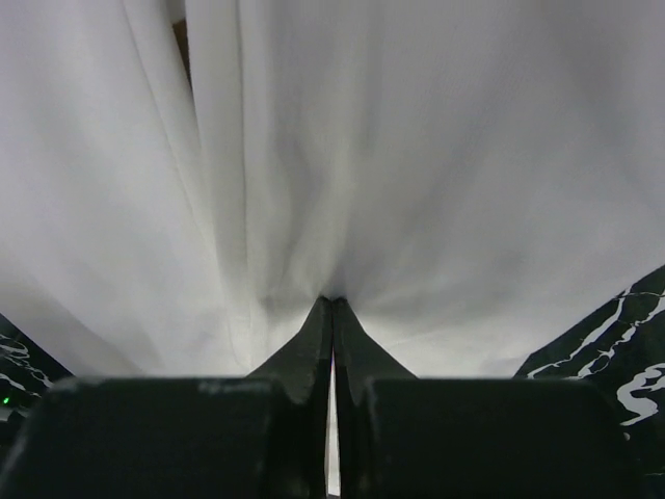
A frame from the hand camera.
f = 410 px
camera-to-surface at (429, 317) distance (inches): 5.4
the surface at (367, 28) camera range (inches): 2.9
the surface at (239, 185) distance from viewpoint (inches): 4.0
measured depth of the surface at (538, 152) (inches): 3.5
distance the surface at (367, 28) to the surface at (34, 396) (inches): 14.2
